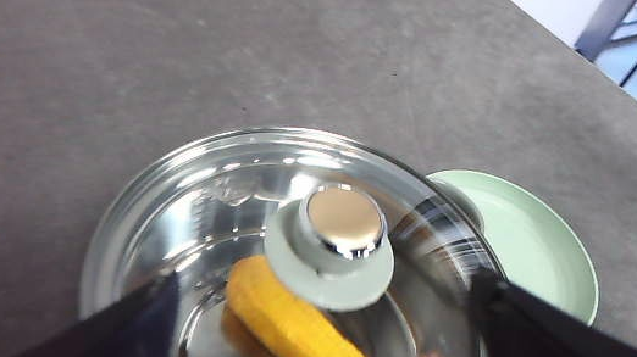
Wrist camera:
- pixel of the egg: Can't see any egg.
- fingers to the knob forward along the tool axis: 117mm.
